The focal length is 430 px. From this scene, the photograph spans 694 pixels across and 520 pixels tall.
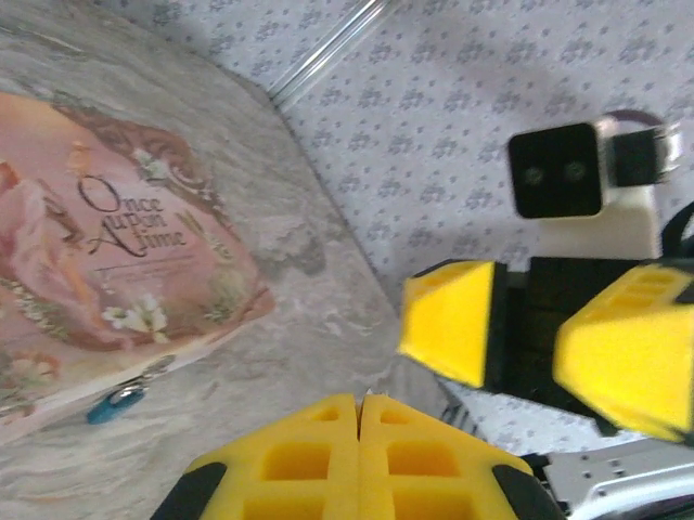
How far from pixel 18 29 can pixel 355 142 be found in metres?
0.554

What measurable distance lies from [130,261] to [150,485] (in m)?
0.148

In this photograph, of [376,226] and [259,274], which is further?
[376,226]

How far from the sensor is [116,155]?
0.292 metres

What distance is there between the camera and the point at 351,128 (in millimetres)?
846

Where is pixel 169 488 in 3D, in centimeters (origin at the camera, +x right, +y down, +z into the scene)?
(-11.8, 15.4, 28.5)

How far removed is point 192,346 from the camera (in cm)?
25.8

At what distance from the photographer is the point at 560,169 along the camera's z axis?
0.173 metres

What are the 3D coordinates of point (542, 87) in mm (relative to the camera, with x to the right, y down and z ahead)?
(329, -287, 700)

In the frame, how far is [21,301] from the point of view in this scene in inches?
7.51

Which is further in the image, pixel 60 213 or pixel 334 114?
pixel 334 114

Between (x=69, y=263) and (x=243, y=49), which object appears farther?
(x=243, y=49)

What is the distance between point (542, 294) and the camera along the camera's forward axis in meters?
0.179

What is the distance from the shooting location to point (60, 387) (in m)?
0.186

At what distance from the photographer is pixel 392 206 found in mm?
819

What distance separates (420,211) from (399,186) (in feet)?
0.206

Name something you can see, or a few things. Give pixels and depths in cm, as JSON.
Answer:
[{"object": "padlock", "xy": [113, 405], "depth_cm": 24.9}, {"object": "pink box", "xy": [98, 249], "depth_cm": 23.8}]

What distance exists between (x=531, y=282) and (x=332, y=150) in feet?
2.394
